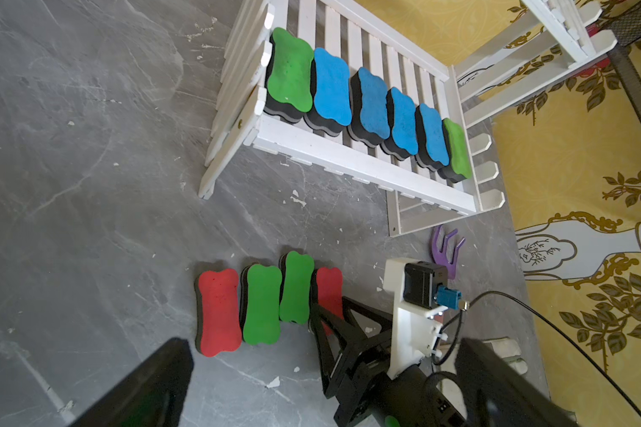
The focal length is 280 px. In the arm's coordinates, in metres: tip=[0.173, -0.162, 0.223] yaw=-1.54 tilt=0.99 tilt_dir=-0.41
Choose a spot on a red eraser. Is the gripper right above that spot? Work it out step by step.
Red eraser: at (217, 285)
Spot straight below the gripper: (192, 331)
Gap right in the picture ≈ 0.013 m
Gap up in the picture ≈ 0.039 m
Picture right, in the arm's axes = (cos(yaw), sin(yaw)) = (cos(-1.54), sin(-1.54)) = (0.031, -1.000)
Picture up, in the arm's axes = (-sin(yaw), cos(yaw)) = (1.000, 0.031)
Move = gap right · picture right + gap up · picture up = 0.013 · (0.031, -1.000) + 0.039 · (1.000, 0.031) = (0.039, -0.012) m
Target = tip + move = (0.173, -0.162) + (0.039, -0.012) = (0.212, -0.174) m
Distance to move = √(0.039² + (-0.012)²) = 0.041 m
Lined up (within 0.02 m)? 0.041 ≥ 0.02, so no
